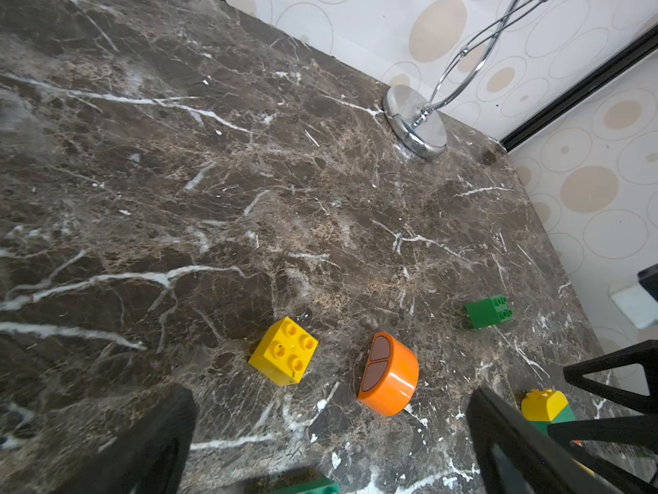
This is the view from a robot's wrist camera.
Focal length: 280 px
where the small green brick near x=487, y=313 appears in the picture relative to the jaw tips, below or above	above
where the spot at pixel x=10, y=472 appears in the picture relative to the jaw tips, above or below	below
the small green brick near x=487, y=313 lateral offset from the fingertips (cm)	20.7 to the right
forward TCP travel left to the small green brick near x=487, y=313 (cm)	22.2
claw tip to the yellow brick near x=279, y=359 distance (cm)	10.0
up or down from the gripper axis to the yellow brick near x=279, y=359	down
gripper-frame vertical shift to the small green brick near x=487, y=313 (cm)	14.5 down
